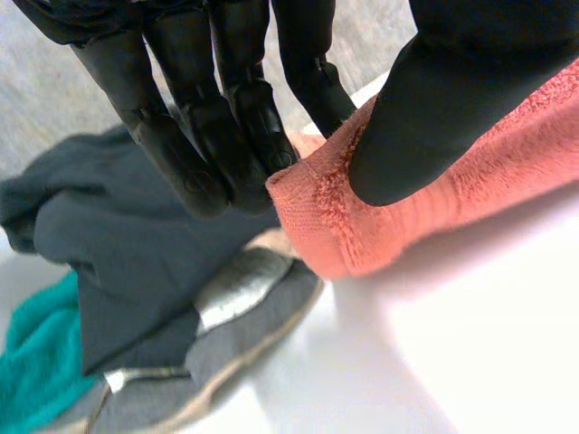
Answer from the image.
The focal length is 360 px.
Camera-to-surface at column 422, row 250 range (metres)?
0.244
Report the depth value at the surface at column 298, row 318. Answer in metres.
0.252
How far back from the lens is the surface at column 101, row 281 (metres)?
0.233
